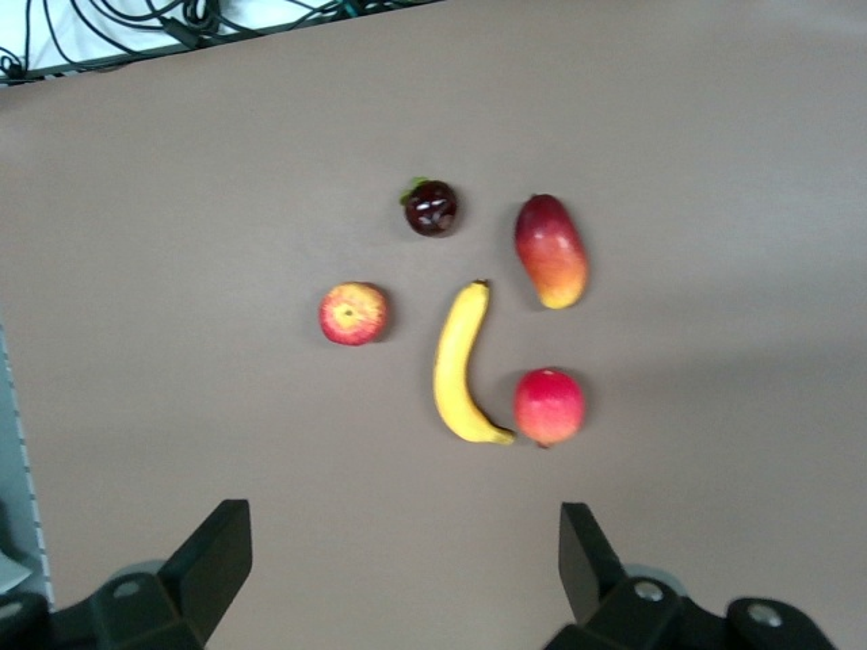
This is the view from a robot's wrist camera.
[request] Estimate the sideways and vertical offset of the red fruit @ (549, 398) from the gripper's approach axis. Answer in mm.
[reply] right by 125 millimeters, then down by 42 millimeters
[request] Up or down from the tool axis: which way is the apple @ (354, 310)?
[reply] up
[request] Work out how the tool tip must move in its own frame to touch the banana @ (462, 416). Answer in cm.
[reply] right by 3.7 centimeters, then down by 7.1 centimeters, then forward by 42.2 centimeters
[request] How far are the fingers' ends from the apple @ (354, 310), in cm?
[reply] 41.9 centimeters
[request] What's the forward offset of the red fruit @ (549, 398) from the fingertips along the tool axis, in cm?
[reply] 37.9 centimeters
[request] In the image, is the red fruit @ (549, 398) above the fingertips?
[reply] yes
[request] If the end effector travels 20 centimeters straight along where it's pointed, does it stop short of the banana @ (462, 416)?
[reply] yes
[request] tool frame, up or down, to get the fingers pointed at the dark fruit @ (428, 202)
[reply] up
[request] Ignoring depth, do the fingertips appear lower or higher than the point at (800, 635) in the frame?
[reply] higher
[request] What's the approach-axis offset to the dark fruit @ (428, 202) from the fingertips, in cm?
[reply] 41.3 centimeters
